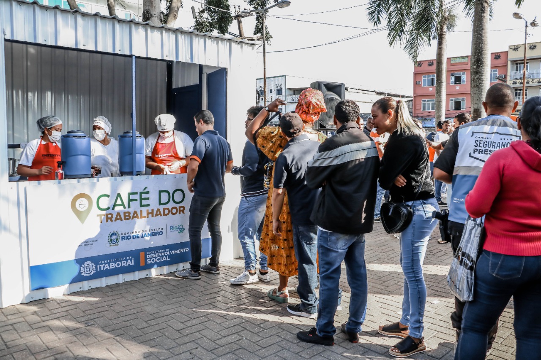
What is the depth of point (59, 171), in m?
4.555
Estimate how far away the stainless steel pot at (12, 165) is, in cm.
752.3
